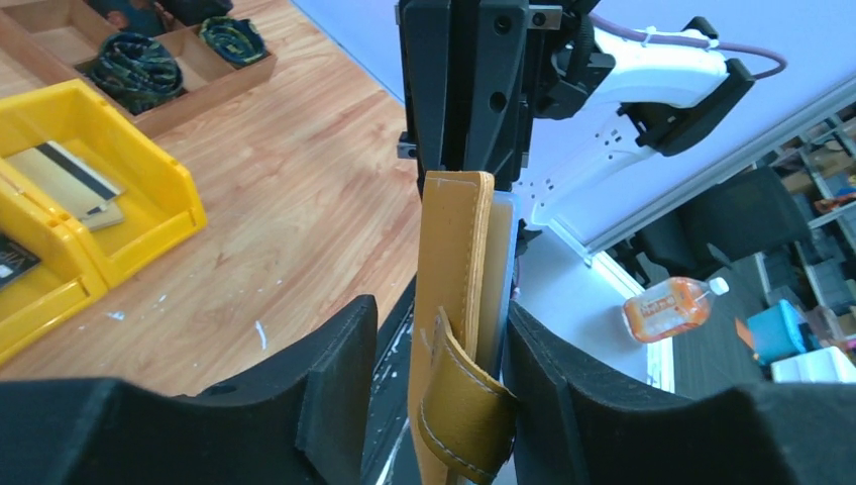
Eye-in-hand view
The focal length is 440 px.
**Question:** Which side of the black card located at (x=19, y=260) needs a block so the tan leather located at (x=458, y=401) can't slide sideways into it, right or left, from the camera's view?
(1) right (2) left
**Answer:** 1

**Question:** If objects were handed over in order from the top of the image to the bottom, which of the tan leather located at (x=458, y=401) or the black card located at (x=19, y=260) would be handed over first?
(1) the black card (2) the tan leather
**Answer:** 1

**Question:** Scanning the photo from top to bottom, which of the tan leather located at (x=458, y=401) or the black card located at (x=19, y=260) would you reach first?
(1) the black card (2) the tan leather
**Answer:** 1

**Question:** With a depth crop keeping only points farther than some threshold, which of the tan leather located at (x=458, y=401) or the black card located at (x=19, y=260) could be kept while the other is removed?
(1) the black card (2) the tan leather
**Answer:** 1

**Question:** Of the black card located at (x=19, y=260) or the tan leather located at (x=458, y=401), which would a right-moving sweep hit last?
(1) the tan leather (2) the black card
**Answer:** 1

